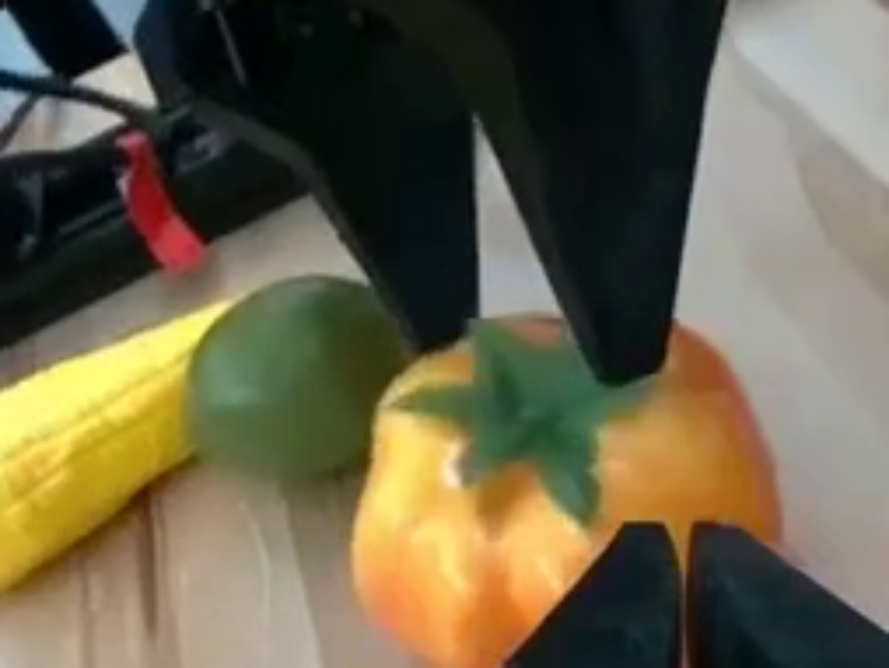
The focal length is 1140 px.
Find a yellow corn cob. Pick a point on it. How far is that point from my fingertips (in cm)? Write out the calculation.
Where the fingertips would meet: pixel (682, 569), depth ≈ 11.0 cm
Yellow corn cob: pixel (26, 470), depth ≈ 28.3 cm
Ahead = object depth − fingertip depth = 28.3 − 11.0 = 17.3 cm
Right of the fingertips ≈ -14.8 cm
Down from the fingertips ≈ 0.6 cm
Distance = √(ahead² + right² + down²) = √(17.3² + (-14.8)² + 0.6²) = 22.8 cm
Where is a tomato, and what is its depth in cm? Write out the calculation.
Pixel: (533, 459)
Opposite edges: (354, 559), (734, 381)
Span in the image = √((734 − 354)² + (559 − 381)²) = 420 px
True span ≈ 7.4 cm
Depth = focal length × true span ÷ span in the image = 1140 × 7.4 ÷ 420 = 20.1 cm
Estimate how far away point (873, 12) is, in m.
0.354
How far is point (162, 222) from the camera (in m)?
0.365
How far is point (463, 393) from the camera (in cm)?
19.8
